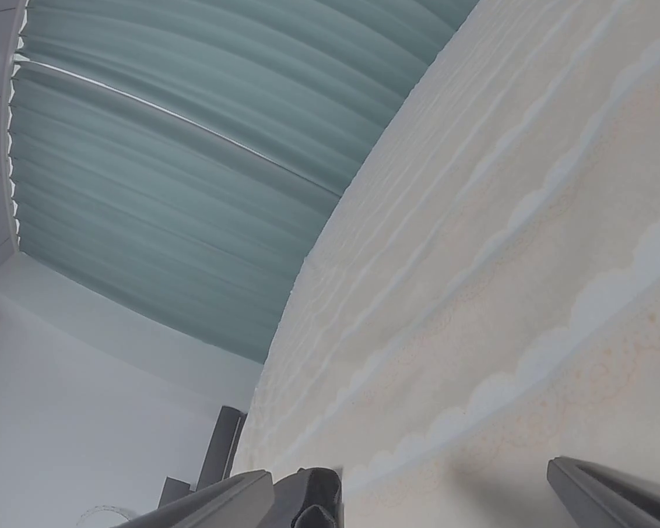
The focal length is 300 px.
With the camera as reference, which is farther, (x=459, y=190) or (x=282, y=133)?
(x=282, y=133)

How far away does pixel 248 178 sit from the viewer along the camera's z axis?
1.691 metres

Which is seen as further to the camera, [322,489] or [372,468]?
[322,489]

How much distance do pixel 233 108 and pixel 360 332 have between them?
158.8cm

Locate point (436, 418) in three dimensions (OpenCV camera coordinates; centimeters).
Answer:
(4.7, 7.0, 12.0)

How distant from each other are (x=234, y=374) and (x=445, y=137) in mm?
2428

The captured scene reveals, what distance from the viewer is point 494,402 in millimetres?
94

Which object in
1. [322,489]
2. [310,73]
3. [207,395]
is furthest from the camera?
[207,395]

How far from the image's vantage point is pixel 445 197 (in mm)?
235

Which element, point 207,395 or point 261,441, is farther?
point 207,395

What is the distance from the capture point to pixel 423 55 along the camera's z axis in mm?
1231

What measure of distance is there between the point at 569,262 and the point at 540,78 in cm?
17.6

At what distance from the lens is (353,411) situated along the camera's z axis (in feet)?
0.678

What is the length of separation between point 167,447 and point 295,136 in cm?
216.4

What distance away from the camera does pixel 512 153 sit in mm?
166

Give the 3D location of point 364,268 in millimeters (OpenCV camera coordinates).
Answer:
(41, 5, 365)

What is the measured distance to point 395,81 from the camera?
131.9cm

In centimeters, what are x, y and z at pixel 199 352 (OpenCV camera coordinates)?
(-107.6, 66.9, 235.4)

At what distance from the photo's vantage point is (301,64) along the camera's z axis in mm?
1347

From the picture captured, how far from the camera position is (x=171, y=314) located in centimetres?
232.8

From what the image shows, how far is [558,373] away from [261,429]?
0.613 meters

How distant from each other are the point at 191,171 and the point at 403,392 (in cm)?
186.1

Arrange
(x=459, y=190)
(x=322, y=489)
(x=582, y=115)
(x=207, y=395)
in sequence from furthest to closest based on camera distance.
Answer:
(x=207, y=395), (x=459, y=190), (x=322, y=489), (x=582, y=115)
